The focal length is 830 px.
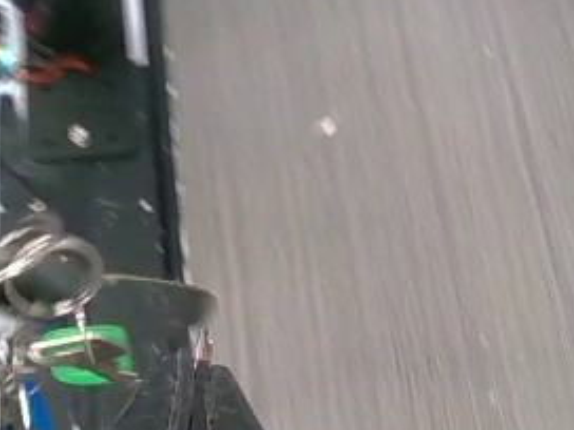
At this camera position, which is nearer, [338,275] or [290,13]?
[338,275]

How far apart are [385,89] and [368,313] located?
6.10 inches

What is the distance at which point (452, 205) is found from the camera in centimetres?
53.5

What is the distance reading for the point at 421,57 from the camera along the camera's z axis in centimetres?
57.5

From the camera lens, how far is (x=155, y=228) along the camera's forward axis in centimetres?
50.5

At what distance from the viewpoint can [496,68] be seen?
578 millimetres

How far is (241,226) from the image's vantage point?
0.513 meters

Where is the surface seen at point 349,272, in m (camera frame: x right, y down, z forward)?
(0.037, 0.036, 0.509)

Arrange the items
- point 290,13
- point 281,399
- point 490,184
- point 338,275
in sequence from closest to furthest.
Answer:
1. point 281,399
2. point 338,275
3. point 490,184
4. point 290,13

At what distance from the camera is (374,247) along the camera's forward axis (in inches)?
20.38

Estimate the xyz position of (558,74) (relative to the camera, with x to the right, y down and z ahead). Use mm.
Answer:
(180, -93, 582)

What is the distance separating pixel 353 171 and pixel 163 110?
5.06 inches

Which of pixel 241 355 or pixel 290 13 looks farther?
pixel 290 13

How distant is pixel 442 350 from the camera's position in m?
0.497

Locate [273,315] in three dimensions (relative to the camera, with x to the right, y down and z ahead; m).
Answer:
(-0.009, 0.060, 0.494)

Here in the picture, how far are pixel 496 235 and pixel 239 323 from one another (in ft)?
0.563

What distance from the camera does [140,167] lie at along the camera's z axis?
1.702 feet

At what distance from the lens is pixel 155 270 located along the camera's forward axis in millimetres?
495

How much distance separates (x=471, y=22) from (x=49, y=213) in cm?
31.4

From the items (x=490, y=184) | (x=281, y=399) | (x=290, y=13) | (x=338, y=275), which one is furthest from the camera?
(x=290, y=13)

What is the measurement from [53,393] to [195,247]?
122 millimetres

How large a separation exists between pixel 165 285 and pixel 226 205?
6.5 centimetres

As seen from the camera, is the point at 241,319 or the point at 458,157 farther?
the point at 458,157
